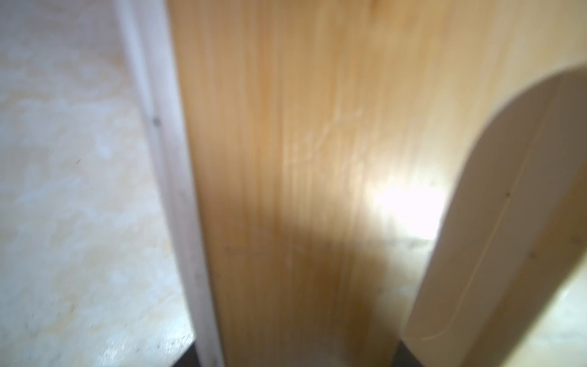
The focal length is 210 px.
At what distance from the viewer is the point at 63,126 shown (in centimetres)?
22.3

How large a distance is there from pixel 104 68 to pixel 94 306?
0.844 feet

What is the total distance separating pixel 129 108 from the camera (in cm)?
25.0

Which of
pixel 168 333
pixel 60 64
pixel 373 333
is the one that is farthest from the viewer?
pixel 168 333

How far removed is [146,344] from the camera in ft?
0.838

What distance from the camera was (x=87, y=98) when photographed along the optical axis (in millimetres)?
233

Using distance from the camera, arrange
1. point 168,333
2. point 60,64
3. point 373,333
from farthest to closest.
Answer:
point 168,333
point 60,64
point 373,333

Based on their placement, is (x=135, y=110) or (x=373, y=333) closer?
(x=373, y=333)

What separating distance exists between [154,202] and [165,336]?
0.164 meters

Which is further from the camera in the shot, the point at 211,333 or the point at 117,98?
the point at 117,98

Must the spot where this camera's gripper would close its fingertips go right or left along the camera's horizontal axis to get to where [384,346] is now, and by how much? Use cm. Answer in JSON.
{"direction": "right", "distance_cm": 2.1}

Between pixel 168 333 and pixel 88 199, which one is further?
pixel 168 333

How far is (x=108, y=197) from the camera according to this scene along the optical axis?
240 millimetres

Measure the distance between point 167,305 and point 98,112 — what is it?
0.235 m

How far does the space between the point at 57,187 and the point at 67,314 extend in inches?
5.13

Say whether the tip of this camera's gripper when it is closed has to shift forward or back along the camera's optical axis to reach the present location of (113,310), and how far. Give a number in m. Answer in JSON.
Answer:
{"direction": "forward", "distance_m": 0.146}

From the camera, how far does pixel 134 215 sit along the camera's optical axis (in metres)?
0.252

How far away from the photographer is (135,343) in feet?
0.822

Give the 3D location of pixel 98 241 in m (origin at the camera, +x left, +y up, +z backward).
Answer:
(0.227, -0.065, -0.236)

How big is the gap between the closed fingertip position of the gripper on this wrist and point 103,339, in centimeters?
28.9

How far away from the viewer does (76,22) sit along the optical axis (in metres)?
0.233

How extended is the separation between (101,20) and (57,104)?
10.7 centimetres

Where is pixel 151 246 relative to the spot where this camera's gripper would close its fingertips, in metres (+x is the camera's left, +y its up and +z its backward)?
(0.184, -0.027, -0.165)

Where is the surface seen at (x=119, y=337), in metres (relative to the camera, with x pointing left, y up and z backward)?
(0.210, -0.173, -0.243)

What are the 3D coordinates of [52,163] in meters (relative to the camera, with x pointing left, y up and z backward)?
(0.260, 0.018, -0.219)

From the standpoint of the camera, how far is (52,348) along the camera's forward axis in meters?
0.217

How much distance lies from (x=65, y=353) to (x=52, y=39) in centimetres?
31.8
